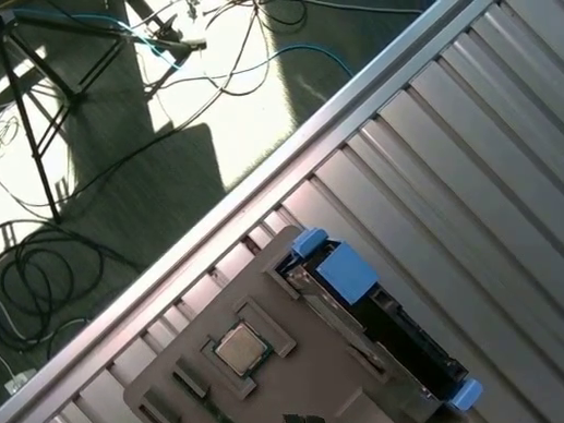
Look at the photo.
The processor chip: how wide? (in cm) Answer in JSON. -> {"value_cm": 3.5}
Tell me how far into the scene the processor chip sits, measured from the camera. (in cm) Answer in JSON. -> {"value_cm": 35.3}
